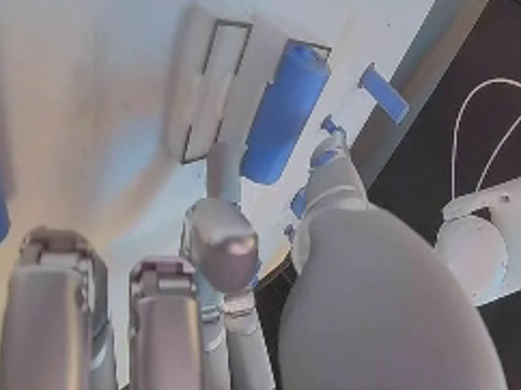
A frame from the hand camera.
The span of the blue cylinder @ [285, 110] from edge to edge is 2.2 centimetres.
